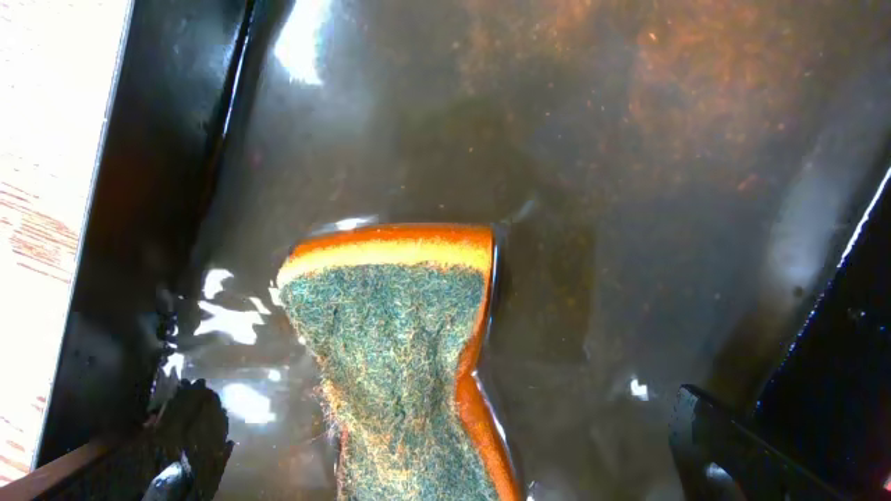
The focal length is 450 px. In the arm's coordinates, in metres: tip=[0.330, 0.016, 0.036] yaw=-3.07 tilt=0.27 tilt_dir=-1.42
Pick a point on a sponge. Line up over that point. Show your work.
Sponge: pixel (384, 285)
Going straight down, the gripper lands at: (444, 376)
Offset right in the image ≈ -0.014 m
Offset up in the image ≈ 0.023 m
Image right, in the arm's axes = (cos(yaw), sin(yaw)) = (cos(-3.07), sin(-3.07)) = (-0.997, -0.072)
Image up, in the arm's axes = (-sin(yaw), cos(yaw)) = (0.072, -0.997)
Move = offset right × image right + offset up × image up = -0.014 × (-0.997, -0.072) + 0.023 × (0.072, -0.997) = (0.016, -0.022) m
Goal = tip + move = (0.330, 0.016) + (0.016, -0.022) = (0.346, -0.006) m
Distance to move = √(0.016² + (-0.022)²) = 0.027 m
Lined up before moving (within 0.02 m)? 0.027 ≥ 0.02, so no
